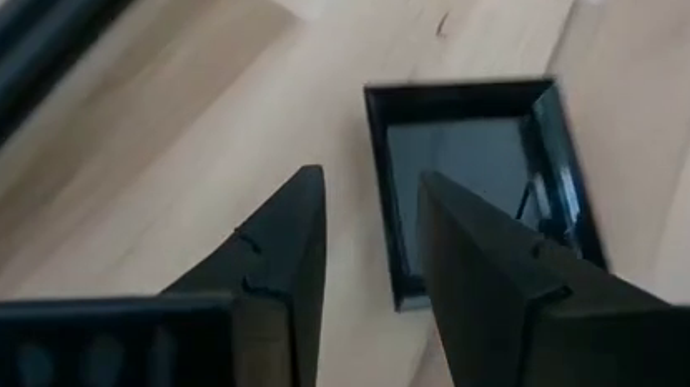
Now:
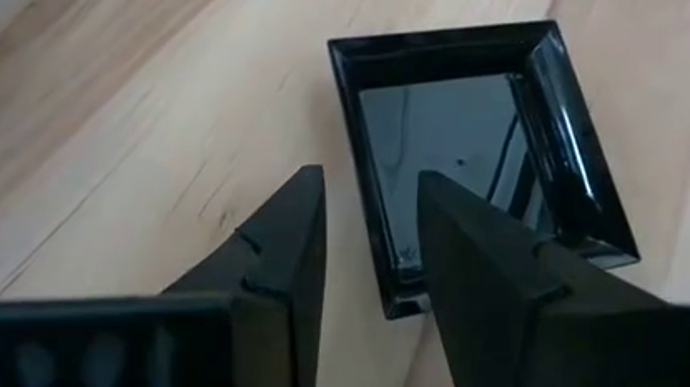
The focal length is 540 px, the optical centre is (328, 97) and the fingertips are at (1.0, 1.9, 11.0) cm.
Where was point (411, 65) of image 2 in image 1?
[433, 106]
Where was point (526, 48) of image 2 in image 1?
[530, 99]
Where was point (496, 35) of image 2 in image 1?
[504, 87]
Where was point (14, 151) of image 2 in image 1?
[115, 167]
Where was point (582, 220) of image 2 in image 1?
[568, 240]
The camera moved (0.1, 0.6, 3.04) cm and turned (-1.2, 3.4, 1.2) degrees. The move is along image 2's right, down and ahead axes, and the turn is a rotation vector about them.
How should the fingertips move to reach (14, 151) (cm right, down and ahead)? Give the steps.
In image 1: (115, 167)
Lens distortion: small
With the camera's turn undone = (115, 167) rotated by (1.2, -3.4, -1.2) degrees = (79, 162)
Shift in x = 79 − 14 = 65 px
Pixels from centre = 79 − 328 = -249 px
Depth = (focal length × move right − pixels from centre × move ahead) / shift = (540 × 0.1 − (-249) × 3.04) / 65 = (54 − (-756.96)) / 65 = 810.96 / 65 = 12.5 cm
Right of the camera = (x − centre x) × depth / focal length = (14 − 328) × 12.5 / 540 = -7.3 cm
Down from the camera = (y − centre y) × depth / focal length = (151 − 97) × 12.5 / 540 = 1.2 cm
From the fingertips = (right, down, depth) − fingertips = (-7.3, 1.2, 12.5) − (1.0, 1.9, 11.0) = (-8.3, -0.7, 1.5) cm
If I closed now, would that point be between the fingertips? no
